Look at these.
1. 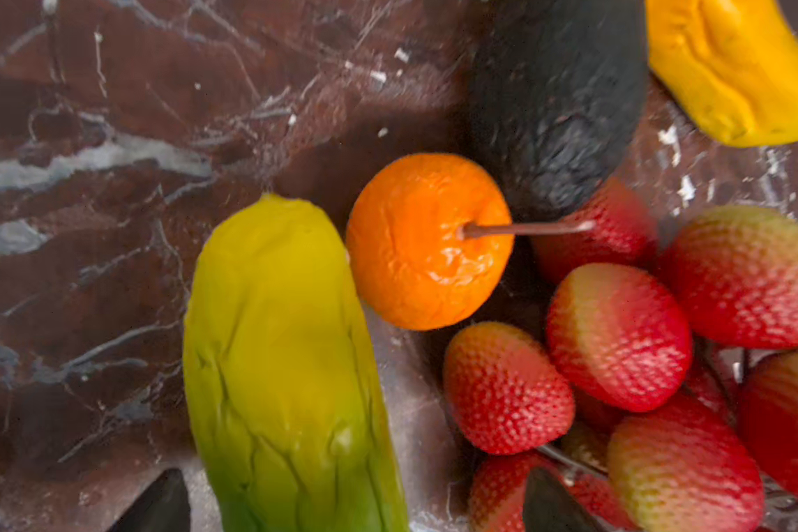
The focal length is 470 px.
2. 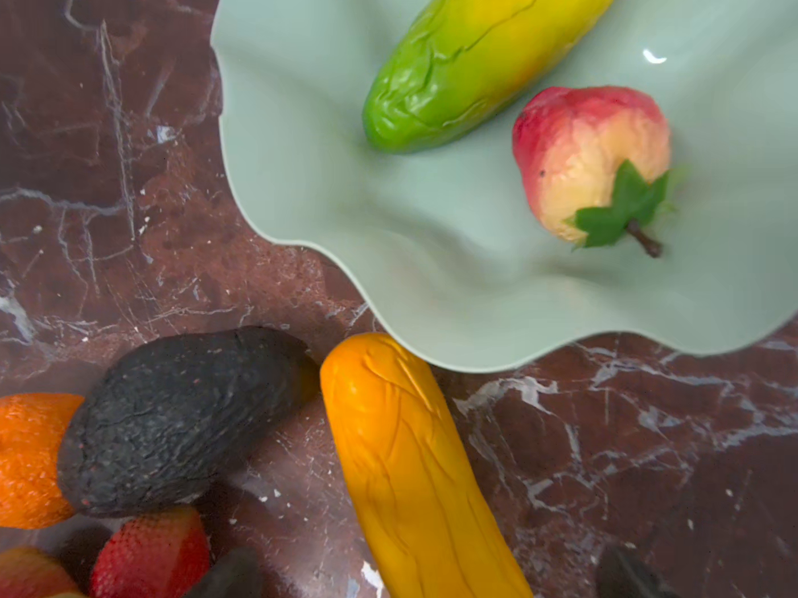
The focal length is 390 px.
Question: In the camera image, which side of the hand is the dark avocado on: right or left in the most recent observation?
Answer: Left.

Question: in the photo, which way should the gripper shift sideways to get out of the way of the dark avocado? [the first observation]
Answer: Left.

